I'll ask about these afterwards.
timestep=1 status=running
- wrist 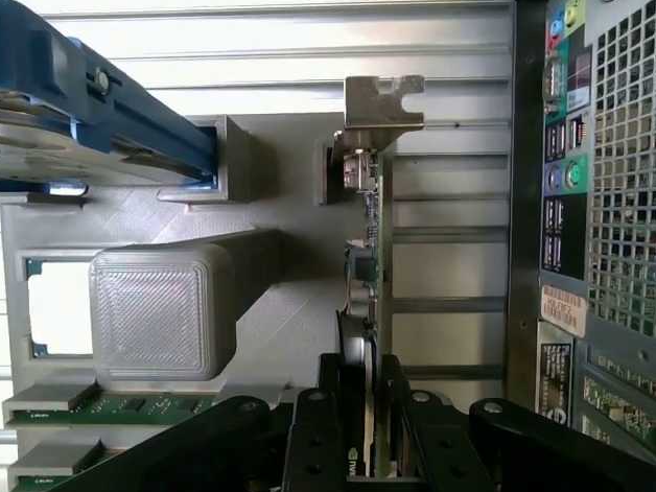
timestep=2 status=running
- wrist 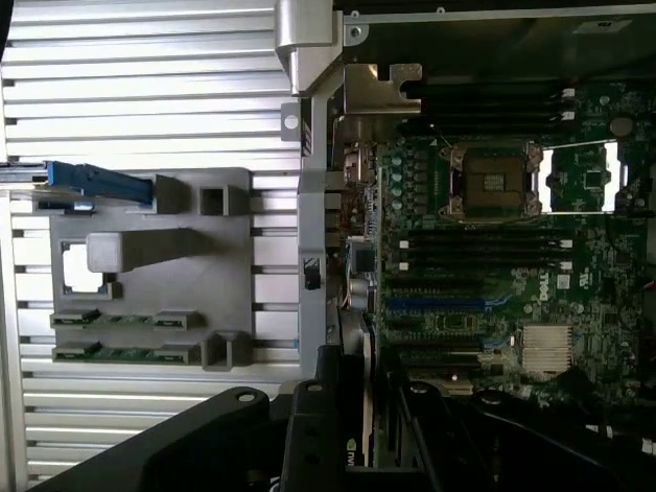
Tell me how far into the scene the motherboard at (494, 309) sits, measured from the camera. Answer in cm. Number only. 39.6
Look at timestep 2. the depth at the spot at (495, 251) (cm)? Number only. 39.1
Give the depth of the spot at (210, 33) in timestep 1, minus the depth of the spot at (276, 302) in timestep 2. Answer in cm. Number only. -20.6
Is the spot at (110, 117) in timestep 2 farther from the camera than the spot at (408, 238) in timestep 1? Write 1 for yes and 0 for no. 1
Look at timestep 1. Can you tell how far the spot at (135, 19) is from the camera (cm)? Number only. 22.7
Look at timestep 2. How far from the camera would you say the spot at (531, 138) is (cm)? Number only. 38.3
